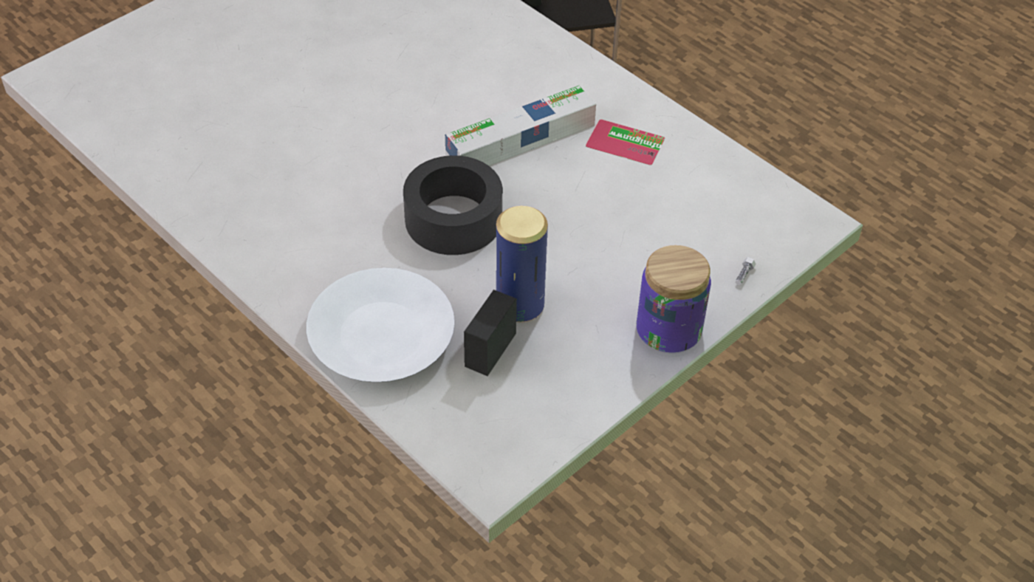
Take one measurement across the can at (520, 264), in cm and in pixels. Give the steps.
Actual span ≈ 5.1 cm
Opposite edges: (496, 264), (546, 264)
Apparent span = 546 - 496 = 50 px
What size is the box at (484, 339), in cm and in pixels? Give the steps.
Actual span ≈ 8.9 cm
Opposite edges: (466, 367), (513, 297)
Apparent span = √((513 - 466)² + (367 - 297)²) = 84 px
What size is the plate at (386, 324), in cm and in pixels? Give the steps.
Actual span ≈ 15.6 cm
Opposite edges: (306, 324), (453, 324)
Apparent span = 453 - 306 = 147 px
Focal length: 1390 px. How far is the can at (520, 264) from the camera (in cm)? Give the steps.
Distance = focal length · actual span / apparent span = 1390 · 5.1 / 50 = 141.8 cm
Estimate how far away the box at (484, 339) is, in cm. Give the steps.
Distance = focal length · actual span / apparent span = 1390 · 8.9 / 84 = 147.3 cm
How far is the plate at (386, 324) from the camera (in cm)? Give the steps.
Distance = focal length · actual span / apparent span = 1390 · 15.6 / 147 = 147.5 cm
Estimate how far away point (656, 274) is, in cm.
142.0
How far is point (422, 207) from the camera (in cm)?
155.4
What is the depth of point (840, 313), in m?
2.603
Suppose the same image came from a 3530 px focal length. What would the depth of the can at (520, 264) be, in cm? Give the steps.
Distance = focal length · actual span / apparent span = 3530 · 5.1 / 50 = 360.1 cm
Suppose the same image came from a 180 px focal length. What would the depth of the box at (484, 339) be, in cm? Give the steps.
Distance = focal length · actual span / apparent span = 180 · 8.9 / 84 = 19.1 cm
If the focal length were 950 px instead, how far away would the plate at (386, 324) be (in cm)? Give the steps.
Distance = focal length · actual span / apparent span = 950 · 15.6 / 147 = 100.8 cm
